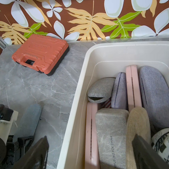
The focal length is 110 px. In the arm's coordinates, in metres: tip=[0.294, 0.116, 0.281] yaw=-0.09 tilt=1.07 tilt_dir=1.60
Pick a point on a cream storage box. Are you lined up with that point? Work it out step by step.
Cream storage box: at (133, 49)
Where the gripper would land, going straight down: (103, 153)
Offset right in the image ≈ 0.097 m
Offset up in the image ≈ 0.212 m
Image right, in the arm's axes = (cos(yaw), sin(yaw)) = (cos(-0.09), sin(-0.09)) = (0.996, -0.090)
Image up, in the arm's axes = (-sin(yaw), cos(yaw)) = (0.090, 0.996)
Move = offset right · image right + offset up · image up = 0.097 · (0.996, -0.090) + 0.212 · (0.090, 0.996) = (0.116, 0.202) m
Target = tip + move = (0.294, 0.116) + (0.116, 0.202) = (0.410, 0.318) m
Length of the move = √(0.116² + 0.202²) = 0.233 m
Lined up (within 0.02 m)? 0.233 ≥ 0.02, so no
